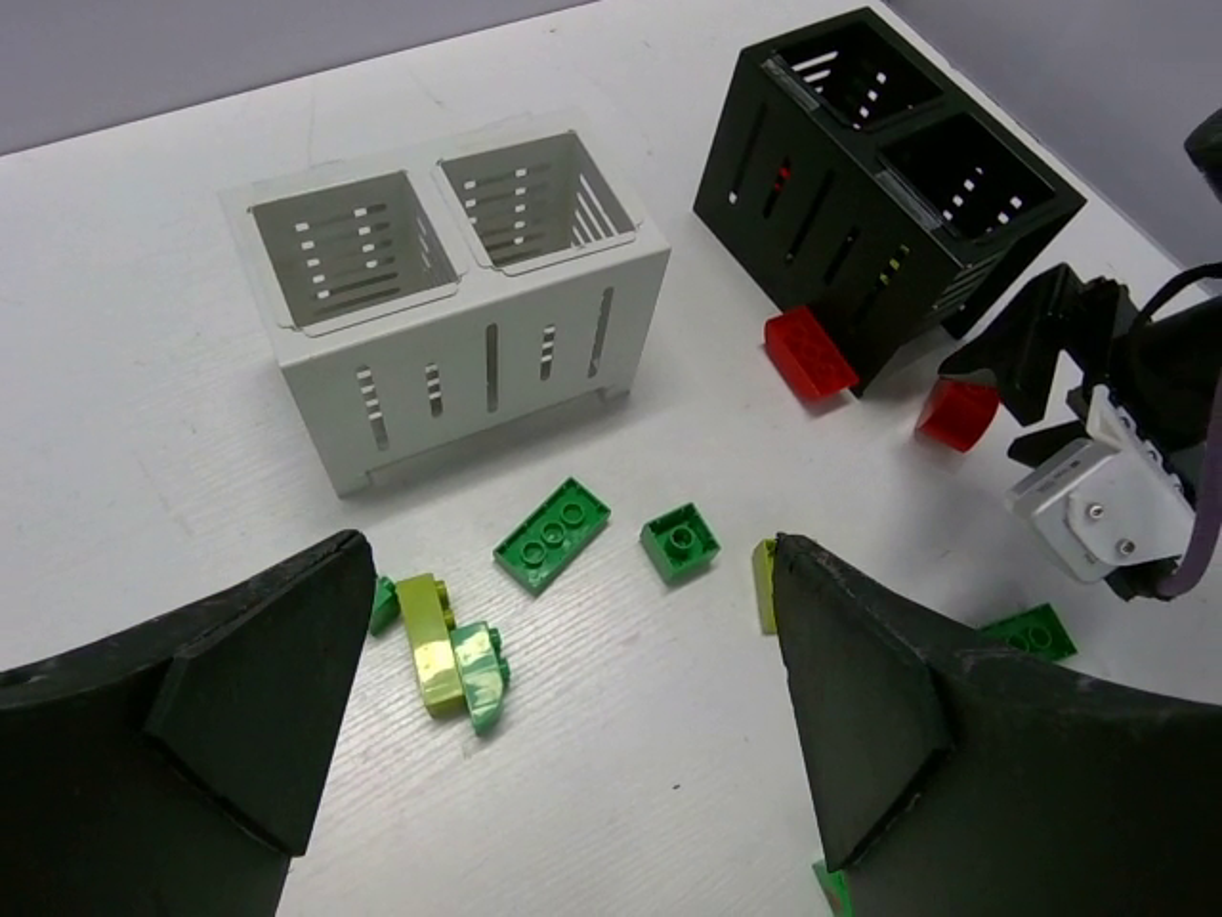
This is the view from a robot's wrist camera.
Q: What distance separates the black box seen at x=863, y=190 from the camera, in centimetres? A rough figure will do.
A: 41 cm.
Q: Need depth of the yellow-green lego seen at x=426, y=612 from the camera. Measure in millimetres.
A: 370 mm.
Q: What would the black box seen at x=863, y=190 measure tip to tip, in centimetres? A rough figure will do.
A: 23 cm.
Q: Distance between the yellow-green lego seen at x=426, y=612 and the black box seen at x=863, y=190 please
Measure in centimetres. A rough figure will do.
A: 32 cm.
